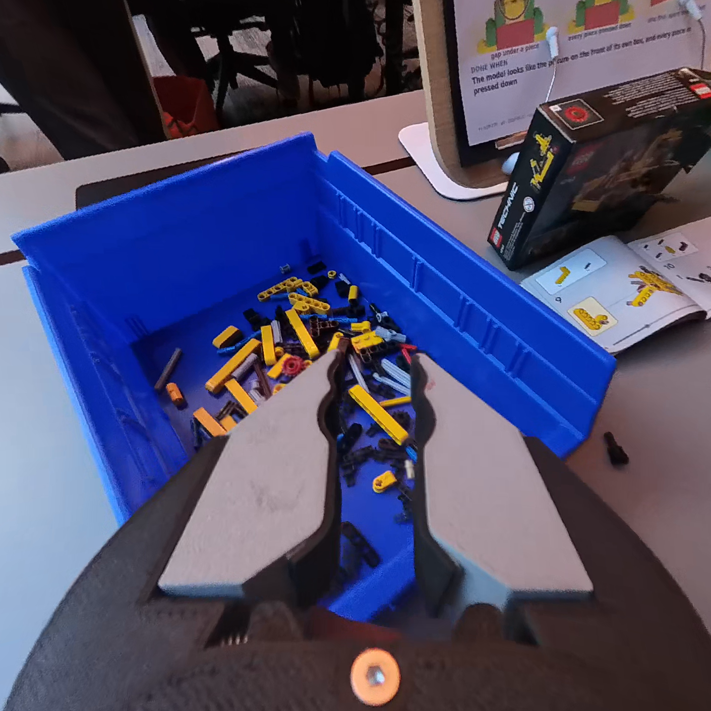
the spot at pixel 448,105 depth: 333 mm.
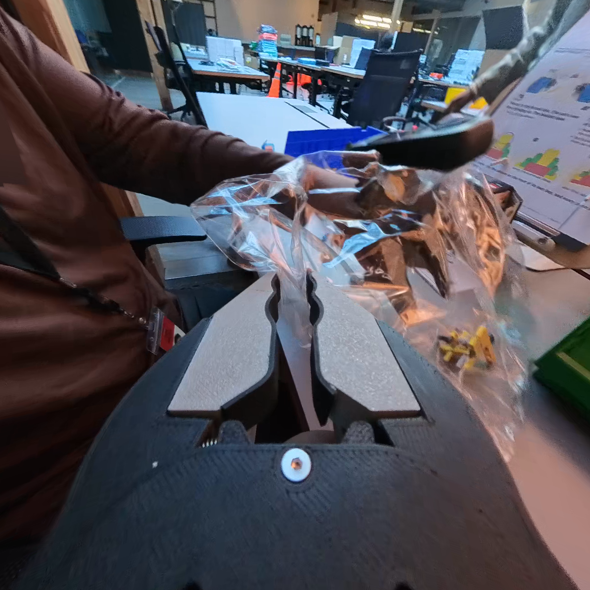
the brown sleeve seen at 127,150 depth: 338 mm.
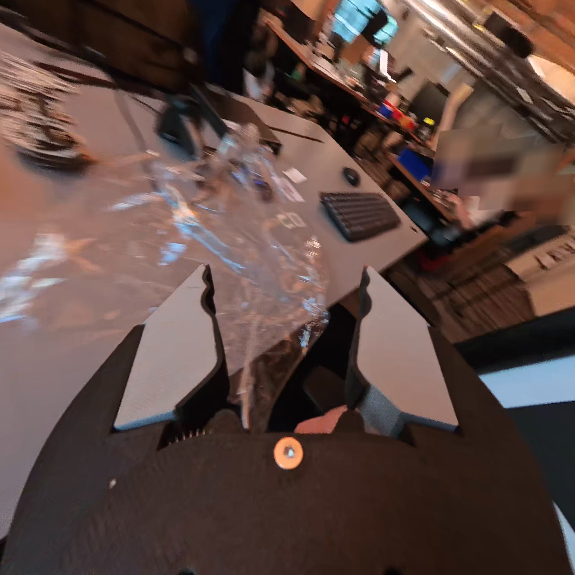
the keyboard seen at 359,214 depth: 699 mm.
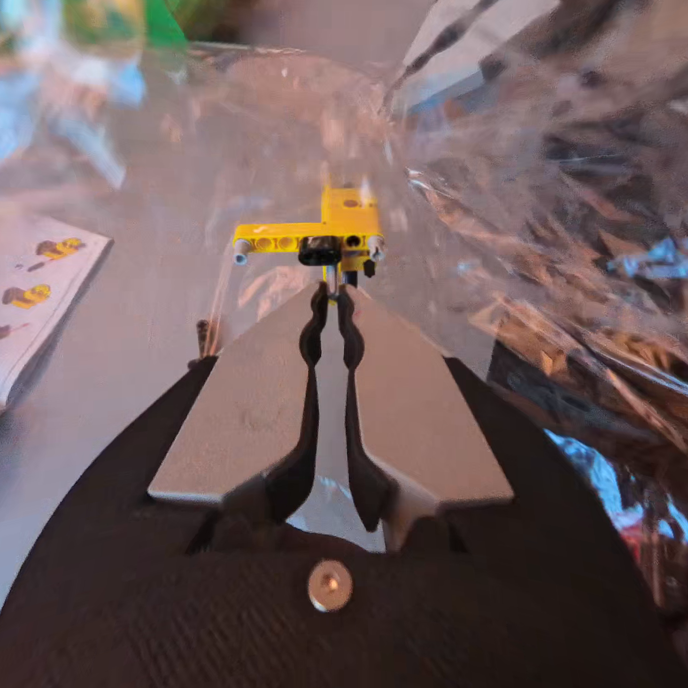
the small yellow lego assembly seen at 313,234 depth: 135 mm.
